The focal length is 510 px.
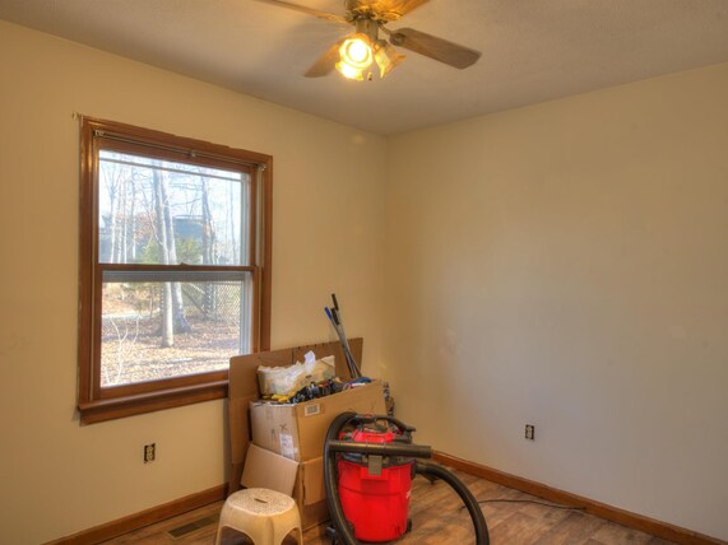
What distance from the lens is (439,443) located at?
3.80 metres

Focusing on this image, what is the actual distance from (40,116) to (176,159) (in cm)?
70

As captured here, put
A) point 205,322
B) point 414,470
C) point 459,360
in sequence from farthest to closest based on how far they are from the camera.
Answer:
point 459,360 > point 205,322 > point 414,470

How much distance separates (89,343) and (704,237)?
127 inches

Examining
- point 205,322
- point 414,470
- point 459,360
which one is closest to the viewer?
point 414,470

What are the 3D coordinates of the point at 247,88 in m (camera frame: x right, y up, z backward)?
(-0.71, 1.13, -3.09)

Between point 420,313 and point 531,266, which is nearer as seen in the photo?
point 531,266

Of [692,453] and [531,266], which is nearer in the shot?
[692,453]

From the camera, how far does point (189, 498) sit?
292cm

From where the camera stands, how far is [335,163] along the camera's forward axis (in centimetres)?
380

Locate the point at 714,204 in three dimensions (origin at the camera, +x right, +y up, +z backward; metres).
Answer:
(1.81, 0.35, -2.64)

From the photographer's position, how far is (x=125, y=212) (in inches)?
107

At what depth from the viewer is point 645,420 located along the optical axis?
2.84 m

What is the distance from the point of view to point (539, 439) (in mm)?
3256

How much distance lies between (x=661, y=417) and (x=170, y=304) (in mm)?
2817

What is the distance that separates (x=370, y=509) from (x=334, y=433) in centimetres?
41

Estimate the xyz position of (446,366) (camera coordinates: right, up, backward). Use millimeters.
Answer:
(613, -694, -3757)

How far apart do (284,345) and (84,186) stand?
1.57m

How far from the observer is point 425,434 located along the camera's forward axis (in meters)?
3.89

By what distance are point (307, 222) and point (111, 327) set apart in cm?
147

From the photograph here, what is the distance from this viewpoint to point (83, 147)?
98.3 inches

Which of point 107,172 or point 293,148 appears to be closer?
point 107,172

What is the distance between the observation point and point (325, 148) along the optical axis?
3.72 meters
